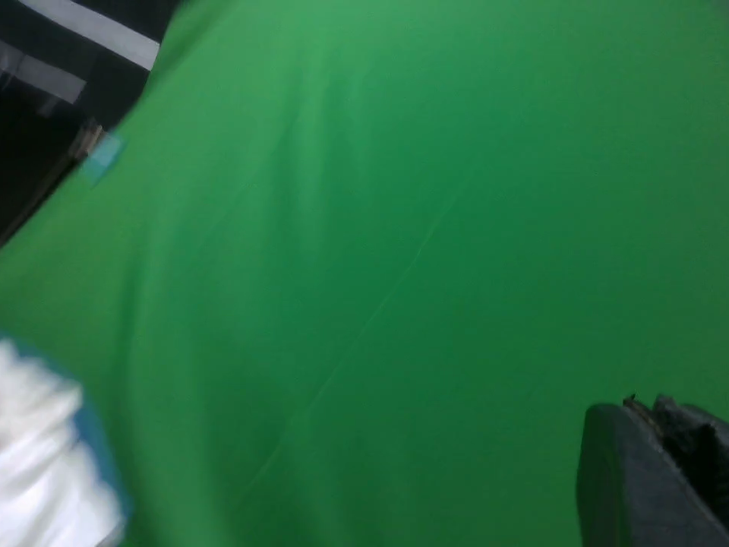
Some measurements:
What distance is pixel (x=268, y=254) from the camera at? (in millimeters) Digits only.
424

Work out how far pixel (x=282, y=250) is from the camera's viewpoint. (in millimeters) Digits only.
423

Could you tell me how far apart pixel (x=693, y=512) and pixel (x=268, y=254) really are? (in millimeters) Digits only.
357

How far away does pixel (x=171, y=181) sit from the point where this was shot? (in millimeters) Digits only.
451

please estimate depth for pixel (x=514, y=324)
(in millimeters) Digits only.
384

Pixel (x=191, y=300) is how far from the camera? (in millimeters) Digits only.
421

